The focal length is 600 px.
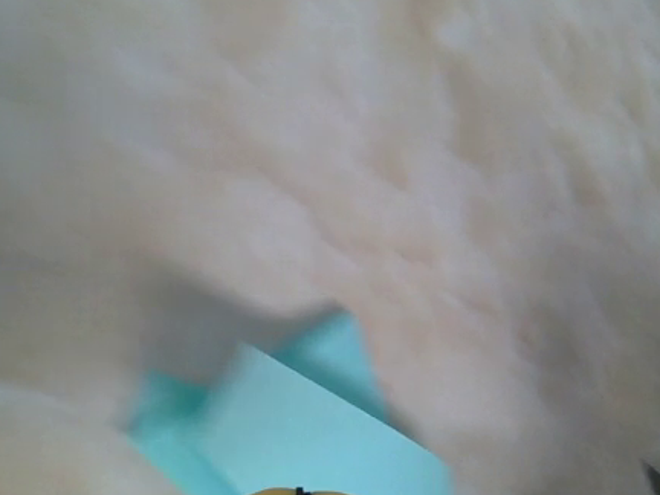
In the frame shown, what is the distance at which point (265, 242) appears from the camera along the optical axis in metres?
0.167

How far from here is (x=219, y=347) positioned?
0.504 ft

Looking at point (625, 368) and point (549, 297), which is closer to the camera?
point (549, 297)

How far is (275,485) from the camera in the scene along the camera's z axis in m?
0.159

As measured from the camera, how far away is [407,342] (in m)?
0.201

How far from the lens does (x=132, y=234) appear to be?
14.2cm

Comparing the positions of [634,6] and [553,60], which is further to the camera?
[634,6]

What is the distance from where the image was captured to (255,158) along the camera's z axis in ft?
0.552

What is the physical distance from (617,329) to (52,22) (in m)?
0.281

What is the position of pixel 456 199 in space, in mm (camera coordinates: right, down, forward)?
(46, -17, 226)

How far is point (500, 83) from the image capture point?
25.3 cm

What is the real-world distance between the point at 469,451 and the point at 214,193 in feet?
0.440

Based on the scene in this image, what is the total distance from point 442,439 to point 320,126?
0.114 metres

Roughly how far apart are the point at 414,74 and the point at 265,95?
0.222ft

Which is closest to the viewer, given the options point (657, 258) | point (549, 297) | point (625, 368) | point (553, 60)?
point (549, 297)

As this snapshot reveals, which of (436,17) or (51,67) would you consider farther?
(436,17)

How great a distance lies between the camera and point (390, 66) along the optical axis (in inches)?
8.25

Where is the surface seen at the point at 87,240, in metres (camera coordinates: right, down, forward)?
(-0.055, -0.002, 0.134)

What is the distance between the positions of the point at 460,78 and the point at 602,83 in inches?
4.75

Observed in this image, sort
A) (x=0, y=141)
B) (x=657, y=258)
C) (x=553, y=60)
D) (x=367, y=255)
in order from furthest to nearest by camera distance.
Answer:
(x=657, y=258), (x=553, y=60), (x=367, y=255), (x=0, y=141)

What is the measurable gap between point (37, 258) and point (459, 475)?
16.0 centimetres

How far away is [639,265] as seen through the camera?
32.6 cm

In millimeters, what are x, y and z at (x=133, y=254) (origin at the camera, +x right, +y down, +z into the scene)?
(-47, 2, 141)
